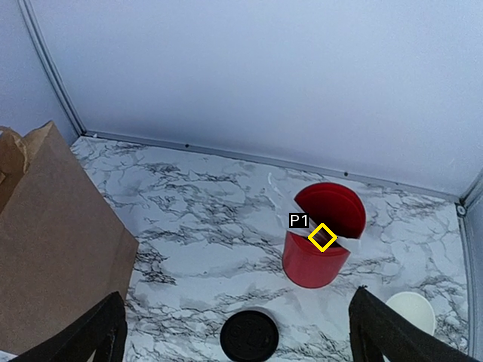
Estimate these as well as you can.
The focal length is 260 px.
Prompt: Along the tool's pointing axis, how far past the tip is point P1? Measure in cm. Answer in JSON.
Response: {"answer_cm": 19.5}

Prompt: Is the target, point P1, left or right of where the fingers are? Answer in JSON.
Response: {"answer": "right"}

